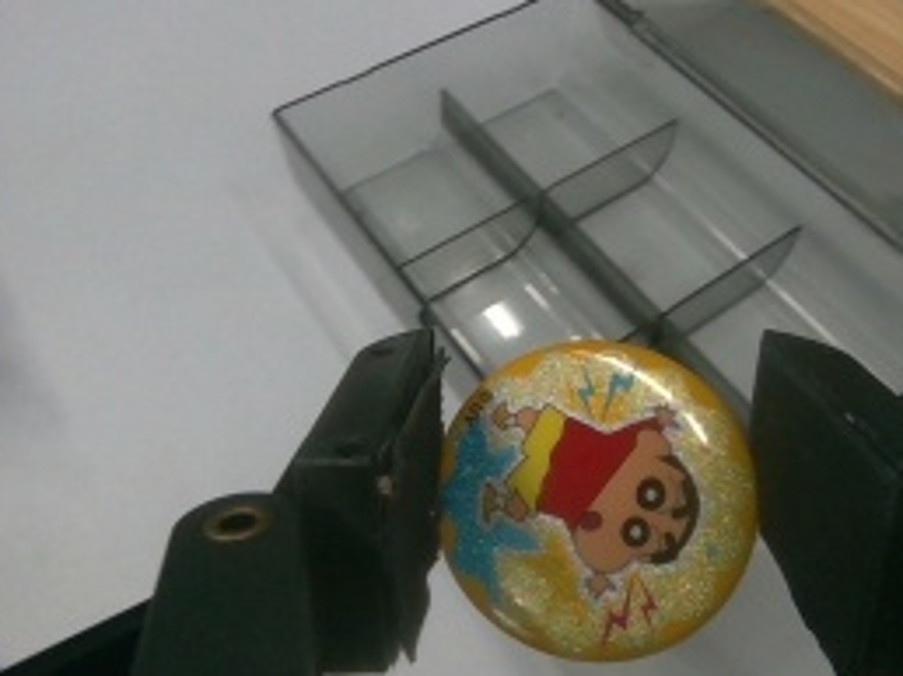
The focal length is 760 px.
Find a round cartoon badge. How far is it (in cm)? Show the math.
Location: (596, 474)
Endpoints: (598, 345), (598, 660)
Apparent size = 660 - 345 = 315 px
Real size ≈ 3.5 cm
Depth = focal length × real size / apparent size = 760 × 3.5 / 315 = 8.4 cm
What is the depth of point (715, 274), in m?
0.256
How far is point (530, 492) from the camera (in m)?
0.084
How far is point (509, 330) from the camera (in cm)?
24.6
